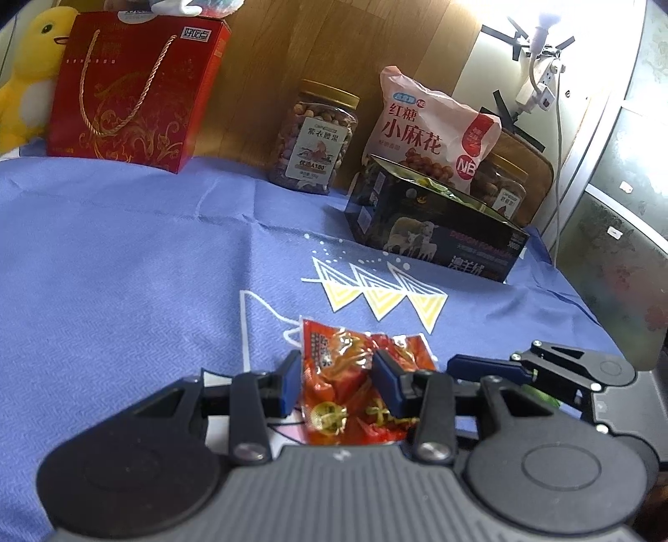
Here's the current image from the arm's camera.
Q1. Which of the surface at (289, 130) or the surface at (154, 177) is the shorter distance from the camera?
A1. surface at (154, 177)

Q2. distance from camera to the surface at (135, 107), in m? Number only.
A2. 0.237

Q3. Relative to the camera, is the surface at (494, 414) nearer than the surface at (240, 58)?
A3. yes

